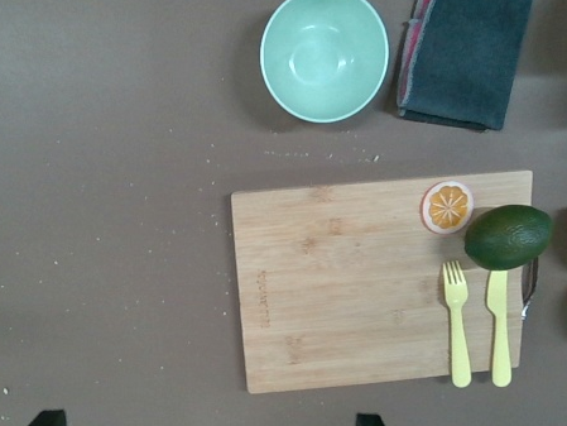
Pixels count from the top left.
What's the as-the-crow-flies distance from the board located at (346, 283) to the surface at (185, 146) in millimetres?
232
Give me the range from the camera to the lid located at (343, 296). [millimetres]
Not in frame
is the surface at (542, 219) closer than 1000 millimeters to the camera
Yes
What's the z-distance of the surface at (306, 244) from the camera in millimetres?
537
